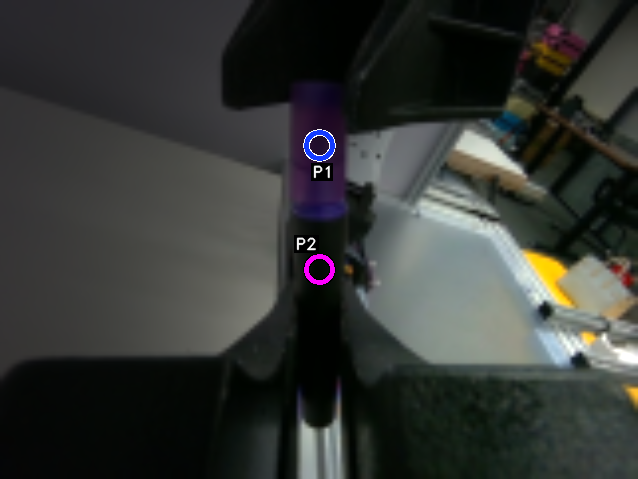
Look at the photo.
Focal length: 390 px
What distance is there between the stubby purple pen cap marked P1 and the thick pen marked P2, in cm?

3.4cm

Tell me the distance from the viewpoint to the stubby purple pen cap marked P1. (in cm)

9.9cm

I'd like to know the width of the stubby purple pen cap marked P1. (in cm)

1.4cm

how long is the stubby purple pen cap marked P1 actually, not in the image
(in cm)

3.0cm

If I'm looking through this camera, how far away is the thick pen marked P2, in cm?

10.9cm

